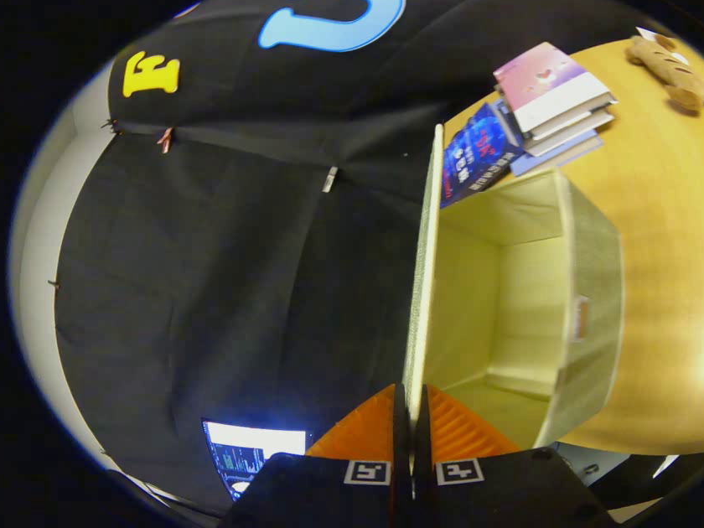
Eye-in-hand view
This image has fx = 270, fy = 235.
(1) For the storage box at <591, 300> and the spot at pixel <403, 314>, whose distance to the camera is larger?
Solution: the spot at pixel <403, 314>
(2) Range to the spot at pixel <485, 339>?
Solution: 37.5 centimetres
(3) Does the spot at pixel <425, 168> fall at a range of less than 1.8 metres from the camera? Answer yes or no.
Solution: yes
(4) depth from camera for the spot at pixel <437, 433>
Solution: 8.4 centimetres
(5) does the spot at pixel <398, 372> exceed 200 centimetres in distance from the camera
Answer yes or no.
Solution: no
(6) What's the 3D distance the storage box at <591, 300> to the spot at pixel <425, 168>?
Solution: 97.0 centimetres
